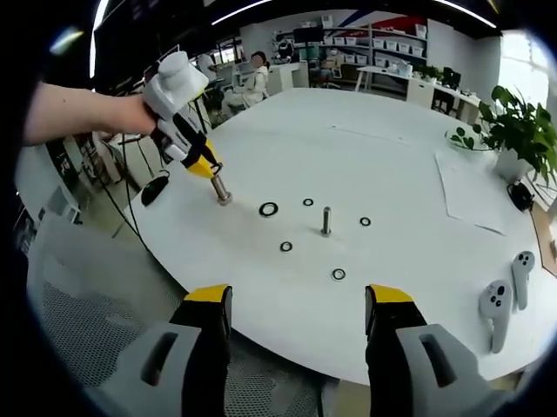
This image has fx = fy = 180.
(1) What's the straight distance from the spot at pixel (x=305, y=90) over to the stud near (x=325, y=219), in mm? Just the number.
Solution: 1021
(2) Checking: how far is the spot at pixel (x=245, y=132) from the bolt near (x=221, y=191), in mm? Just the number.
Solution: 353
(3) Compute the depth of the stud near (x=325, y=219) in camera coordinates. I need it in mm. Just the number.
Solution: 260
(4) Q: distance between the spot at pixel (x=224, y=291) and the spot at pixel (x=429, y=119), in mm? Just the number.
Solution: 973
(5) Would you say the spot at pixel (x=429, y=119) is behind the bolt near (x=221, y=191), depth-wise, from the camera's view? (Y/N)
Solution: Y.
